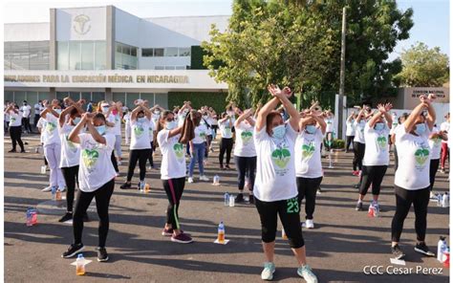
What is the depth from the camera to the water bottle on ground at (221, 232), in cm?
644.1
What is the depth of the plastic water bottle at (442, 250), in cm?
577.7
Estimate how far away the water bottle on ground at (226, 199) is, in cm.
888.3
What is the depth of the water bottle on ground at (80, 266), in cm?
525.0
